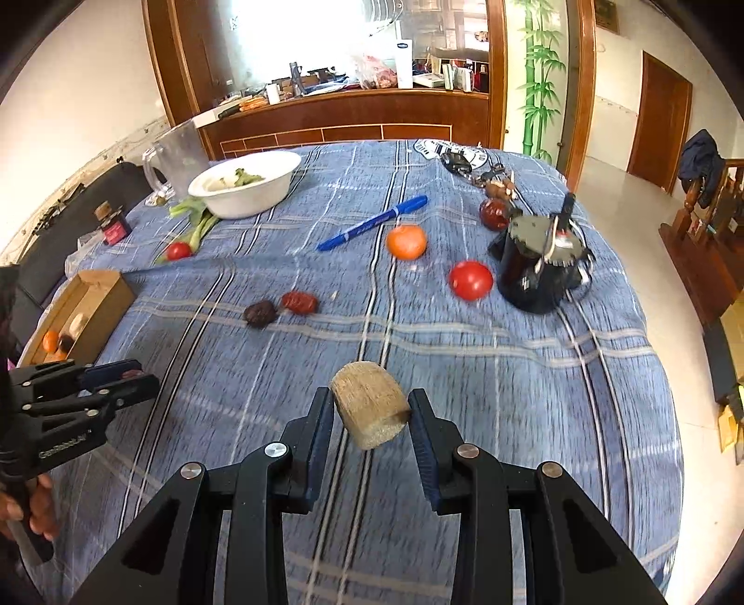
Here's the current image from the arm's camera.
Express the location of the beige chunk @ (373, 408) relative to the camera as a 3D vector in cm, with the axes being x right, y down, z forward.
(0.2, 3.4, 10.6)
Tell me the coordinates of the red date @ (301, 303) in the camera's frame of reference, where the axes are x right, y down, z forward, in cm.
(-4.9, -1.3, 20.6)
